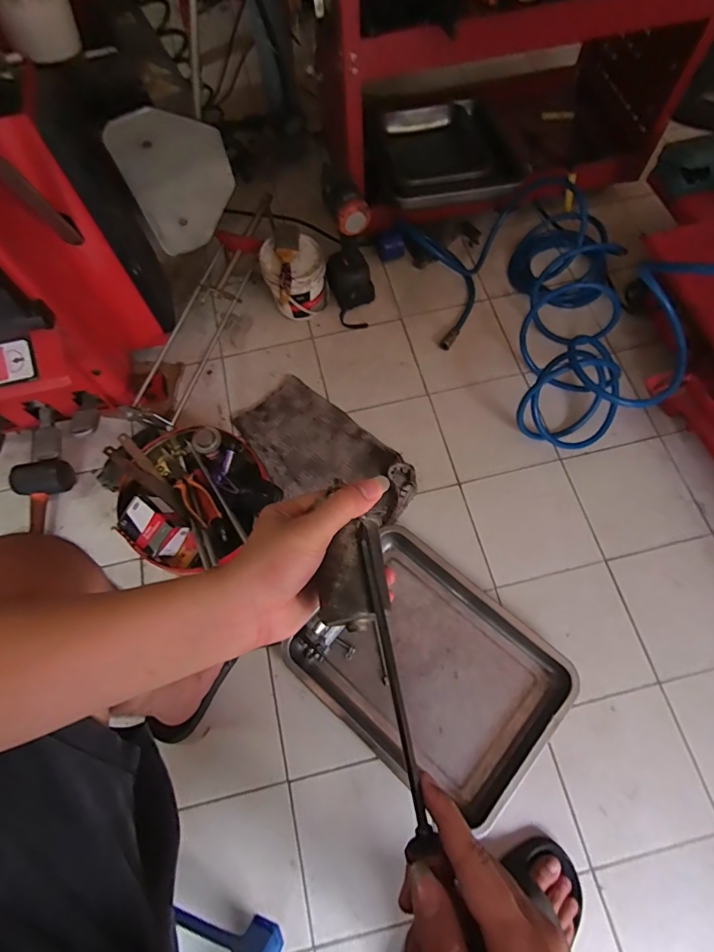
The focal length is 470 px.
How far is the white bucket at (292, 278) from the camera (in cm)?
96.4
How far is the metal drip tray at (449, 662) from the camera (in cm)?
74.1
